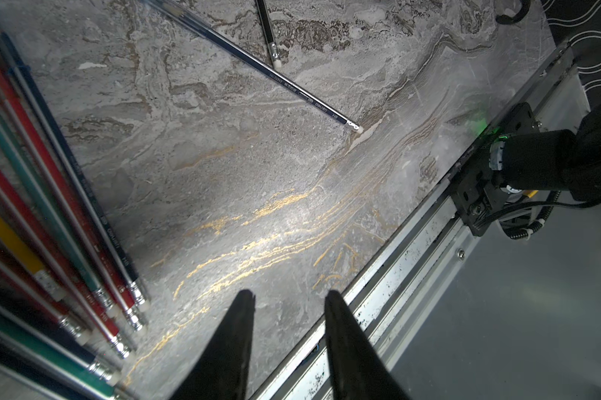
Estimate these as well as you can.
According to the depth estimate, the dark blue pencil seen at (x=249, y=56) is 19.6 cm from the camera.
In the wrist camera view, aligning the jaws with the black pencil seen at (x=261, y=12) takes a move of 2.3 cm left and 10.1 cm up.
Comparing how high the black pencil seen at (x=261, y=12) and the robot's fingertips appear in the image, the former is higher.
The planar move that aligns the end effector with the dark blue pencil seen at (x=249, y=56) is 3.2 cm left and 7.1 cm up.
